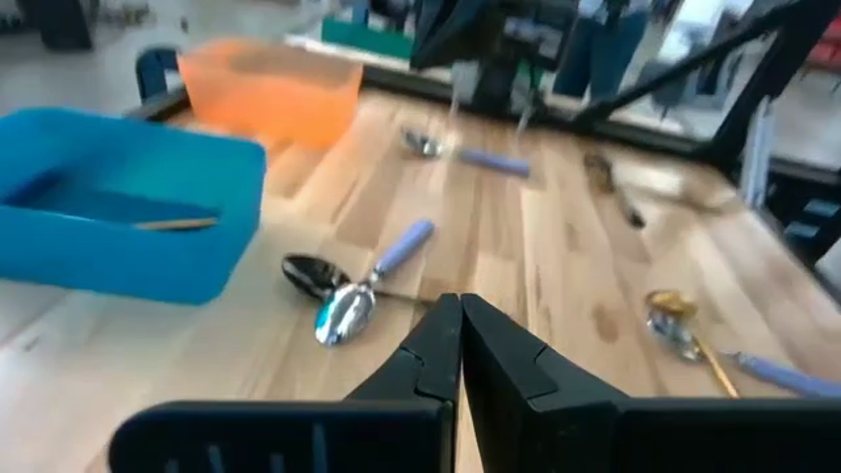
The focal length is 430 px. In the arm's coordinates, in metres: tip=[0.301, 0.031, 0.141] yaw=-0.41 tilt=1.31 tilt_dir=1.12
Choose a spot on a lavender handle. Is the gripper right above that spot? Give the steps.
Lavender handle: at (515, 166)
Going straight down, the gripper lands: below the image
Gap right in the image ≈ 0.125 m
Gap up in the image ≈ 0.401 m
Image right, in the arm's axes = (cos(yaw), sin(yaw)) = (cos(-0.41), sin(-0.41)) = (0.917, -0.399)
Image up, in the arm's axes = (-sin(yaw), cos(yaw)) = (0.399, 0.917)
Move = gap right × image right + gap up × image up = 0.125 × (0.917, -0.399) + 0.401 × (0.399, 0.917) = (0.275, 0.318) m
Goal = tip + move = (0.301, 0.031) + (0.275, 0.318) = (0.576, 0.349) m
Length of the move = √(0.275² + 0.318²) = 0.420 m
Lined up (within 0.02 m)? 0.420 ≥ 0.02, so no
